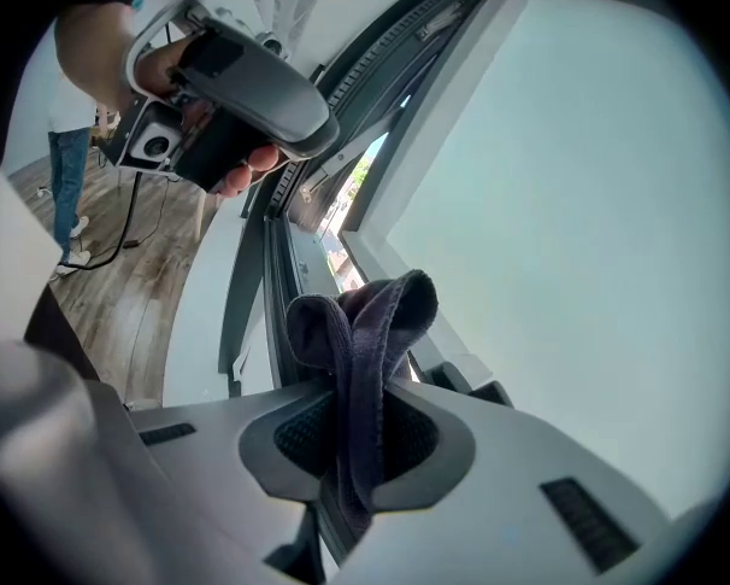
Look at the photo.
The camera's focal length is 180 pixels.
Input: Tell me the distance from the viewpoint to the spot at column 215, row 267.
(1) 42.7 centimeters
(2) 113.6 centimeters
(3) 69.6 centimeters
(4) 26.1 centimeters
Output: (2) 113.6 centimeters
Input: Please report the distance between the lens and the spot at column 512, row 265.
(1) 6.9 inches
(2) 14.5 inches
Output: (1) 6.9 inches
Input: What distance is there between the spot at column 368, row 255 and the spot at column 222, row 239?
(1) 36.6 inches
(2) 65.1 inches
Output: (2) 65.1 inches
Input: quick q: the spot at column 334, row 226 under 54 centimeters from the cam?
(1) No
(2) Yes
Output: (2) Yes
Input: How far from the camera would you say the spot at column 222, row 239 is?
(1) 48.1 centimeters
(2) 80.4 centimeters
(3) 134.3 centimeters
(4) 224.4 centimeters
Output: (3) 134.3 centimeters
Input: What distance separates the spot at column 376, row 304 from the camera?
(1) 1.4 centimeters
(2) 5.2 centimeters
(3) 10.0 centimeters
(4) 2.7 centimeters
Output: (3) 10.0 centimeters
